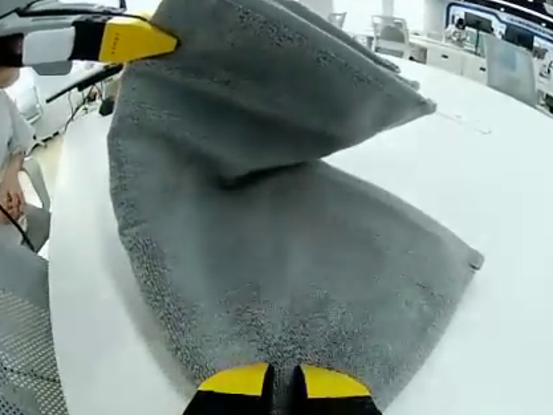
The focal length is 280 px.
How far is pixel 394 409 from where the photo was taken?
0.096m

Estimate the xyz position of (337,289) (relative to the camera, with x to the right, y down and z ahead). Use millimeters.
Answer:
(32, 42, 138)

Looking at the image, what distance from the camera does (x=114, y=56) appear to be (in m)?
0.128

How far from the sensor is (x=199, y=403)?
6.8 centimetres

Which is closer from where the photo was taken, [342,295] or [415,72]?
[342,295]

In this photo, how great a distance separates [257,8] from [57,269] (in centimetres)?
24.3

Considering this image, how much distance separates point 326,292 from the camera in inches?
5.41

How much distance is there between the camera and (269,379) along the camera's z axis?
0.090 meters

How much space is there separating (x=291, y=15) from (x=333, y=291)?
0.158 metres

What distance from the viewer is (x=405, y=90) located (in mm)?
159

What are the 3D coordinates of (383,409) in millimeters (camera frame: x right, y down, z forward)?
(47, 85, 91)

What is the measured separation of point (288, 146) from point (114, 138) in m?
0.124

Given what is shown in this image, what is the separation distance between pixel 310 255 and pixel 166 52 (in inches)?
6.02

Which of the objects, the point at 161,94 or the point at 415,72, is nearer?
the point at 161,94

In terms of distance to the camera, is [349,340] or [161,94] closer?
[349,340]

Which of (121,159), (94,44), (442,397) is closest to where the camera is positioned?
(442,397)

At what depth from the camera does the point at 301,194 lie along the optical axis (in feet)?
0.664

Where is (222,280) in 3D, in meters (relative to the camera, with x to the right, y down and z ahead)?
(-0.030, 0.039, 0.147)

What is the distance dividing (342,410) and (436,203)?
19.9 centimetres

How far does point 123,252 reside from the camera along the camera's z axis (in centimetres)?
18.9

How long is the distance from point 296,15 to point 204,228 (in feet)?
0.480

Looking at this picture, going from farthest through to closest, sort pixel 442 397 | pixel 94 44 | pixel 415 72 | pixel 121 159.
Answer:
pixel 415 72
pixel 121 159
pixel 94 44
pixel 442 397

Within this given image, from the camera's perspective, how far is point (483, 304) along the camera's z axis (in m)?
0.133
